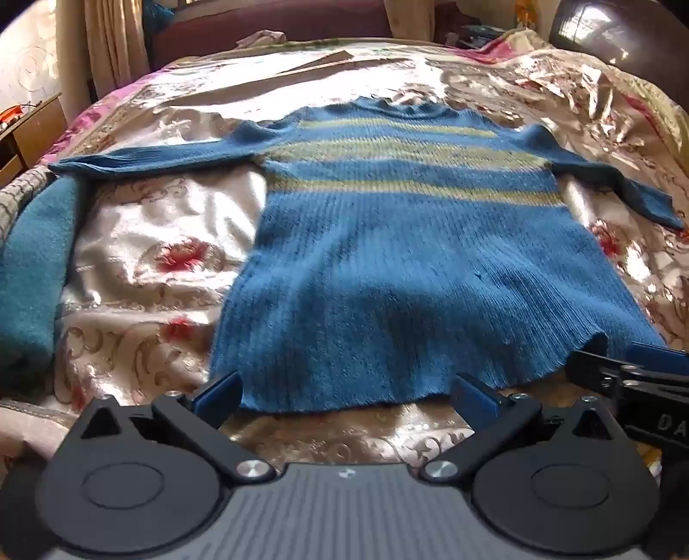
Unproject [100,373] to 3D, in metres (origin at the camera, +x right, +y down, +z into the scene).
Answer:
(-0.170, 0.051, 0.170)

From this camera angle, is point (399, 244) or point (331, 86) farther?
point (331, 86)

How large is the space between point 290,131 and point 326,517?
412 millimetres

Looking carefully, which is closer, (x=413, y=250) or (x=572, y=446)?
(x=572, y=446)

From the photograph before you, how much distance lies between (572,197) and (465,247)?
20.2 cm

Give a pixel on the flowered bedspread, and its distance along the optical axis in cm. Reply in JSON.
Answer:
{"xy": [141, 241], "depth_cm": 25.0}

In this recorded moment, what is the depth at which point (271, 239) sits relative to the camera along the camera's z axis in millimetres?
249

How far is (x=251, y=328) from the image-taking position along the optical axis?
0.612 ft

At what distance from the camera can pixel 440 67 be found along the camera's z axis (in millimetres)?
672

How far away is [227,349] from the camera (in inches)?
6.97

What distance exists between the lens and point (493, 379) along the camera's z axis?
6.49 inches

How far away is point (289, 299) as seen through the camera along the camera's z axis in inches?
7.68

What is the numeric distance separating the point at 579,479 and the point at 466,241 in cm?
21.9

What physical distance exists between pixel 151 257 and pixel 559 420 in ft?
0.957

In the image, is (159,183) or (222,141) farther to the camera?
(222,141)

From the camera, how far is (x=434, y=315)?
0.599ft

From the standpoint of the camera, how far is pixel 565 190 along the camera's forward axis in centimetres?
30.5

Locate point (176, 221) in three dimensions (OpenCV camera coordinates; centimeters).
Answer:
(-16.3, -7.4, 27.1)
